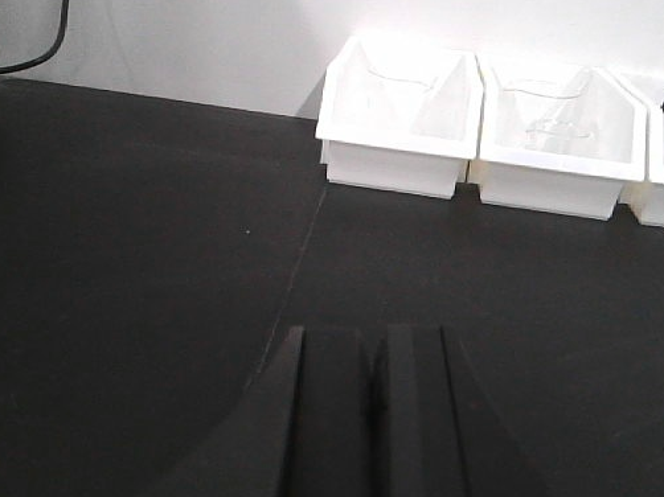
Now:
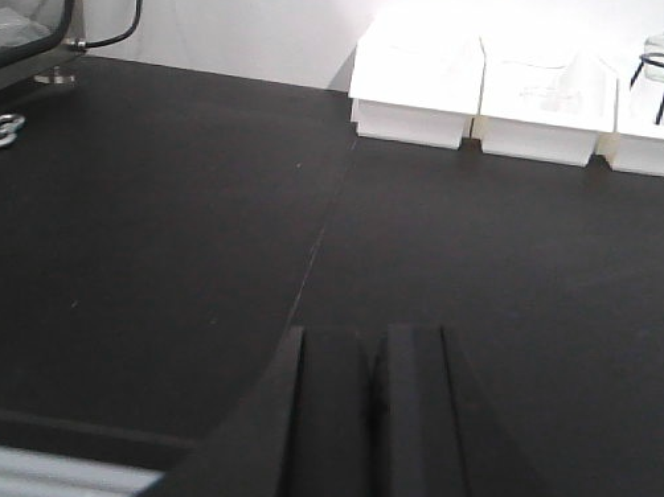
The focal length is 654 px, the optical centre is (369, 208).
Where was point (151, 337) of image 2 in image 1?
out of view
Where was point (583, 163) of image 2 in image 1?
[606, 216]
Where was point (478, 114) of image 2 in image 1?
[476, 158]
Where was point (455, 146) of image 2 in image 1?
[448, 195]
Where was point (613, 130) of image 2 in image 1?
[643, 178]
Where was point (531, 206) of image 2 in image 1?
[547, 287]
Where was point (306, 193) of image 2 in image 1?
[253, 277]
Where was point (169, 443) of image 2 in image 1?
out of view
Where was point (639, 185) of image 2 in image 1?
out of view
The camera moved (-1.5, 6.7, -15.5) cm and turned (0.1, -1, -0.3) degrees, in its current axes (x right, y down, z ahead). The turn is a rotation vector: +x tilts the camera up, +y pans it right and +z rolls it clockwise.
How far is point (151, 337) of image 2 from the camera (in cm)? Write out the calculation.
Match in image 1: out of view, so can't triangulate
Depth ≈ 41.6 cm
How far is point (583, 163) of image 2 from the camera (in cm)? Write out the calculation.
Match in image 1: (606, 216)
Lens distortion: small
Without the rotation = (606, 216) rotated by (-0.1, 1, 0.3) degrees = (619, 218)
Shift in y = 218 - 163 = 55 px
Pixels from centre = 218 - 208 = 10 px
Depth = (focal length × move down - pixels from centre × move ahead) / shift = (654 × 6.7 - 10 × (-15.5)) / 55 = (4381.8 - (-155)) / 55 = 4536.8 / 55 = 82.5 cm
